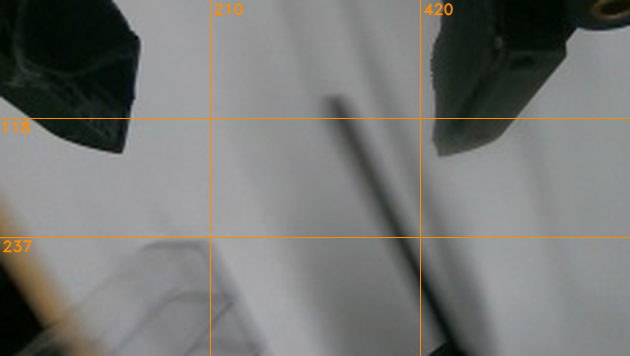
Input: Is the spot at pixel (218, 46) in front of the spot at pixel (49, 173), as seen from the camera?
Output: Yes
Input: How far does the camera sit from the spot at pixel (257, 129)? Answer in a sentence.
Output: The camera is 27.2 cm from the spot at pixel (257, 129).
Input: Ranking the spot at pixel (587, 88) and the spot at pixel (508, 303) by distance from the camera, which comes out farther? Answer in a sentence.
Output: The spot at pixel (508, 303) is further.
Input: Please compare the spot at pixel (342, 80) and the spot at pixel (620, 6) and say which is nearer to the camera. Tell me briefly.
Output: Should be the spot at pixel (620, 6).
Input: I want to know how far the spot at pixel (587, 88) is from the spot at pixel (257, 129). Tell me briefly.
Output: Best guess: 14.9 cm.
